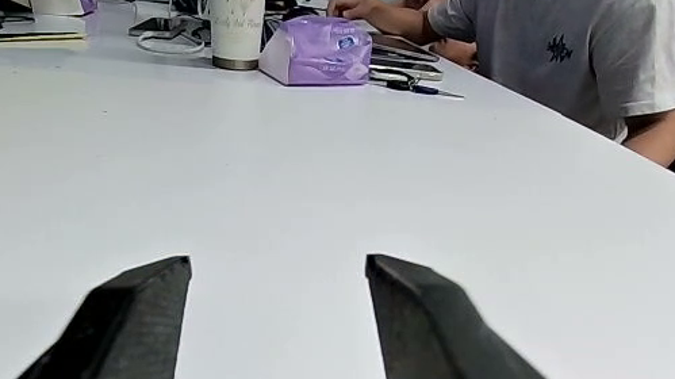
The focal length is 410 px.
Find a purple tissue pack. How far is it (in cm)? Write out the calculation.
Position in the image: (311, 49)
Endpoints: (264, 50), (371, 50)
Size in the image = 371 - 264 = 107 px
Actual size: about 13.2 cm
Depth = focal length * actual size / size in the image = 410 * 13.2 / 107 = 50.6 cm
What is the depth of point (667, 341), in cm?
18.9
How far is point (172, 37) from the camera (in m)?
0.656
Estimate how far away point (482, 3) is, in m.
0.842
